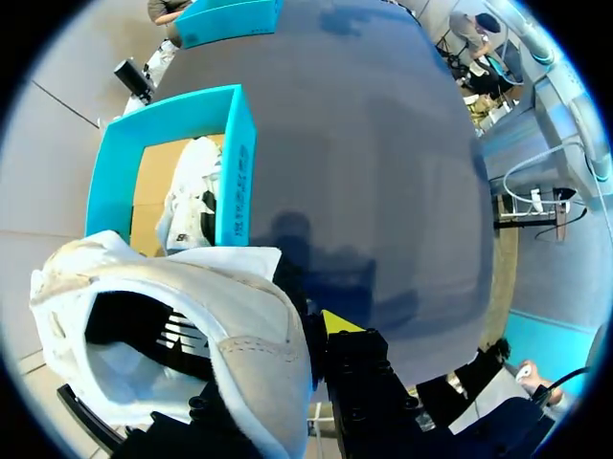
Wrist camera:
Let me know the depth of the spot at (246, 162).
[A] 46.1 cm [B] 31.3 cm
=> B
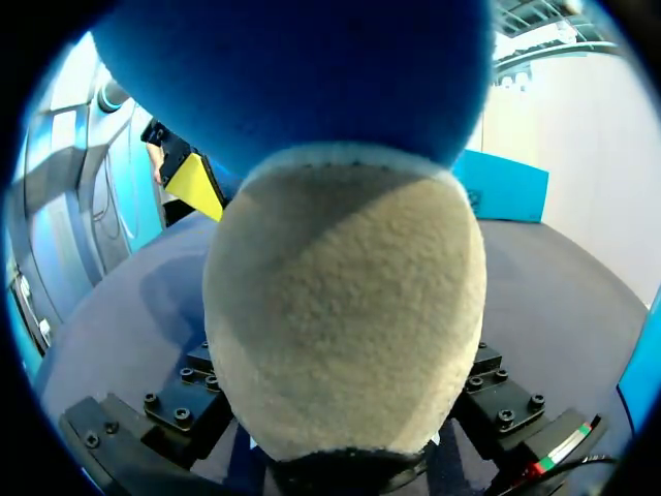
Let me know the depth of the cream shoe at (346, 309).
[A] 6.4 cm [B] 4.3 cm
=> B
